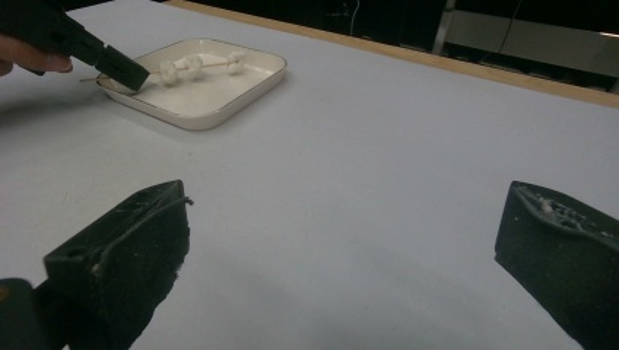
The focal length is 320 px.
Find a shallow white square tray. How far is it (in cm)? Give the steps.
Position in the image: (196, 102)
Edge pixels: (100, 84), (275, 84)
Span in the image = 275 − 100 = 175 px
Physical span ≈ 16.9 cm
Distance from the camera = focal length × physical span / span in the image = 320 × 16.9 / 175 = 30.9 cm
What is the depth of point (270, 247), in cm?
18.8
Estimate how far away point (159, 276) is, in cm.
7.2
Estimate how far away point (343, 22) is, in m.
1.828
